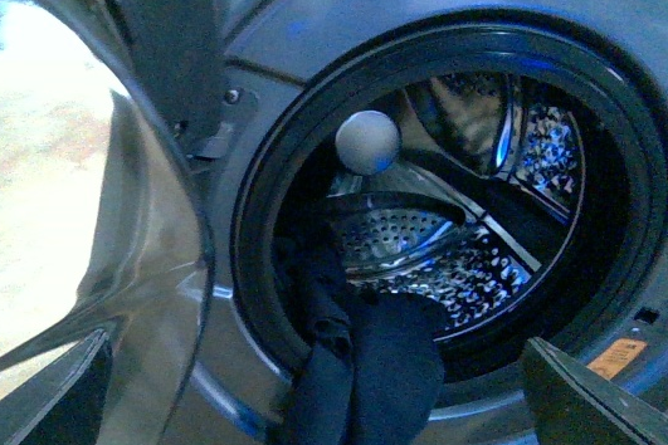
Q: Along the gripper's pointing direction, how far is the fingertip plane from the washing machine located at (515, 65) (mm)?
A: 285mm
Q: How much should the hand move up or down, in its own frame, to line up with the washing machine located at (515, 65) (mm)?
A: up 10mm
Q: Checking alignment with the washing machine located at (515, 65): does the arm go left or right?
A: right
